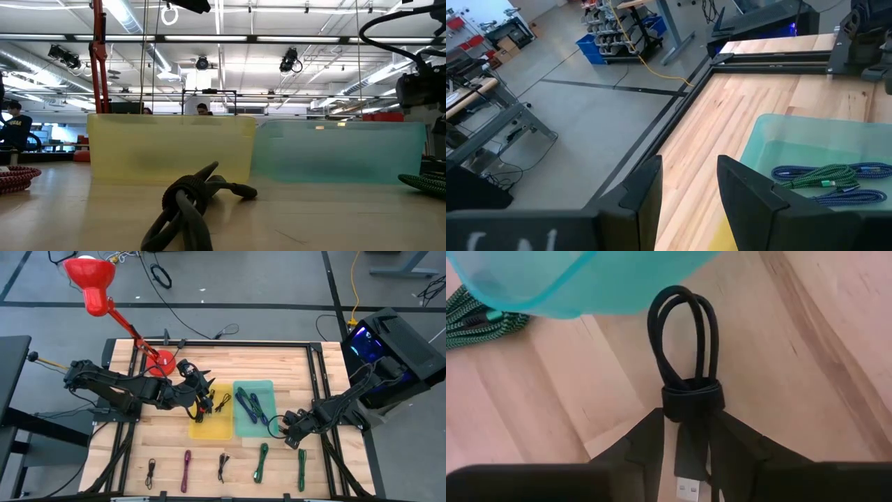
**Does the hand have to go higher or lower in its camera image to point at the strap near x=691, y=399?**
Up

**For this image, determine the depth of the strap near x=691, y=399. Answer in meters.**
~0.096 meters

